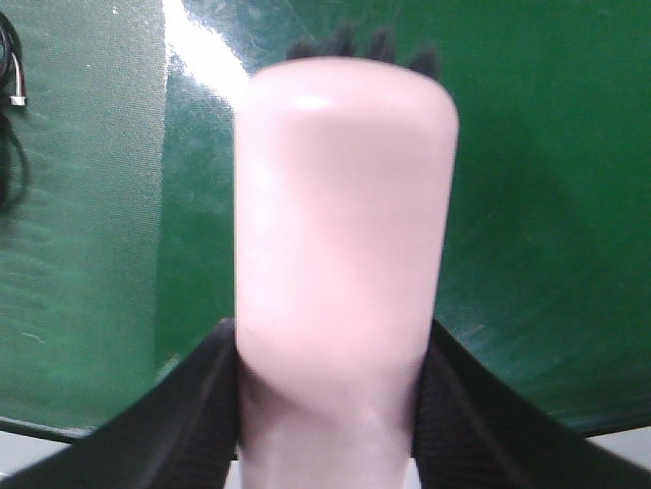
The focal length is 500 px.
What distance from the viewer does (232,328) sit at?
0.113m

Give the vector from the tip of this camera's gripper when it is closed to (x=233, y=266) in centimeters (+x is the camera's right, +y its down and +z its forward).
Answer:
(-5.0, -0.9, 15.3)

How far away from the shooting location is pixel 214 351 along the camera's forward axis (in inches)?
4.12

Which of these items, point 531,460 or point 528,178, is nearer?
point 531,460

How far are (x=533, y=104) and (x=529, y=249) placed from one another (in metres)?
0.068

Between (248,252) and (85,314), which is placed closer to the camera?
(248,252)

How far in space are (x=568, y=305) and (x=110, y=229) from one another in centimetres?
23.5

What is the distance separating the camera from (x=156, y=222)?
262 mm

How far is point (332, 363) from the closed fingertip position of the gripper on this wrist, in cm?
1.9

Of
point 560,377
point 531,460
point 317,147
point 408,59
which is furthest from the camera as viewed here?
point 560,377

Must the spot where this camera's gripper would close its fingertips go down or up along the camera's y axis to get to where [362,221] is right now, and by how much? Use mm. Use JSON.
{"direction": "up", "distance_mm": 31}

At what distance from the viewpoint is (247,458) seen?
0.107m

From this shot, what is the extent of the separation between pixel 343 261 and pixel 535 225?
0.177 metres

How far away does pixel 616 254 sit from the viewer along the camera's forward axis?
0.242m

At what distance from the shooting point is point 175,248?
0.264m

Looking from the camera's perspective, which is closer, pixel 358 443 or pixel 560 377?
pixel 358 443

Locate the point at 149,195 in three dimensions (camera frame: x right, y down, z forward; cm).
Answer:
(-9.0, -1.6, 26.0)

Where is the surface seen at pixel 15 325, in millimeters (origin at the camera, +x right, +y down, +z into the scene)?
(-172, 55, 284)

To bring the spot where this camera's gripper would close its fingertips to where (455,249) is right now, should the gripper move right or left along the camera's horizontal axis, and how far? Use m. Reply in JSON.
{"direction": "right", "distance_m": 0.064}

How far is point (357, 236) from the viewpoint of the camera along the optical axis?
0.093 metres

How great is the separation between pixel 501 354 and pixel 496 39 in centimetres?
15.3

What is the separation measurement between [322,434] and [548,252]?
0.603 feet

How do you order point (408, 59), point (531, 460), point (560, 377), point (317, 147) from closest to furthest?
point (531, 460) < point (317, 147) < point (408, 59) < point (560, 377)

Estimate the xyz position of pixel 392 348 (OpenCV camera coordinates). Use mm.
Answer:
(13, 25, 102)

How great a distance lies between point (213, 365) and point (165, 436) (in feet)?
0.061

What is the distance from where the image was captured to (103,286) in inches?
10.75

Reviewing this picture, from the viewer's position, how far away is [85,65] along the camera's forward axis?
251mm
